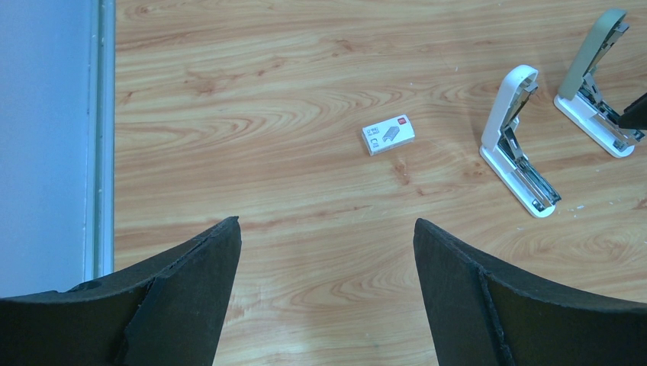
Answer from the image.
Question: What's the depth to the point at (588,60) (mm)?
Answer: 344 millimetres

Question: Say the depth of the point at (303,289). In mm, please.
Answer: 343 millimetres

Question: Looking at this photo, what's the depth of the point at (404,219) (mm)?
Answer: 365 millimetres

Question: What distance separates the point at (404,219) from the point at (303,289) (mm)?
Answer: 133 millimetres

